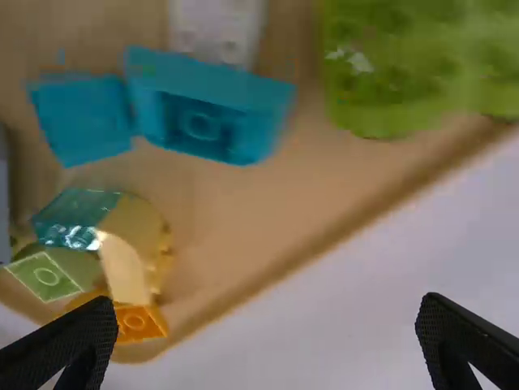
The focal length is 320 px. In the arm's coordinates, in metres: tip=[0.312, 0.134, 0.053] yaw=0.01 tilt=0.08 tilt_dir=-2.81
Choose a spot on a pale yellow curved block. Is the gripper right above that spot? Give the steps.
Pale yellow curved block: at (130, 244)
Spot straight below the gripper: (278, 196)
Offset right in the image ≈ -0.067 m
Offset up in the image ≈ -0.011 m
Image right, in the arm's axes = (cos(yaw), sin(yaw)) = (cos(0.01), sin(0.01)) = (1.000, 0.010)
Image up, in the arm's axes = (-sin(yaw), cos(yaw)) = (-0.010, 1.000)
Move = offset right × image right + offset up × image up = -0.067 × (1.000, 0.010) + (-0.011) × (-0.010, 1.000) = (-0.067, -0.012) m
New position = tip + move = (0.312, 0.134) + (-0.067, -0.012) = (0.245, 0.122) m
Length of the move = √((-0.067)² + (-0.012)²) = 0.068 m
Lined up (within 0.02 m)? 0.068 ≥ 0.02, so no
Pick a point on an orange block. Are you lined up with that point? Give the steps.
Orange block: at (139, 324)
Spot straight below the gripper: (278, 196)
Offset right in the image ≈ -0.082 m
Offset up in the image ≈ -0.081 m
Image right, in the arm's axes = (cos(yaw), sin(yaw)) = (cos(0.01), sin(0.01)) = (1.000, 0.010)
Image up, in the arm's axes = (-sin(yaw), cos(yaw)) = (-0.010, 1.000)
Move = offset right × image right + offset up × image up = -0.082 × (1.000, 0.010) + (-0.081) × (-0.010, 1.000) = (-0.081, -0.082) m
New position = tip + move = (0.312, 0.134) + (-0.081, -0.082) = (0.231, 0.052) m
Length of the move = √((-0.081)² + (-0.082)²) = 0.115 m
Lined up (within 0.02 m)? 0.115 ≥ 0.02, so no
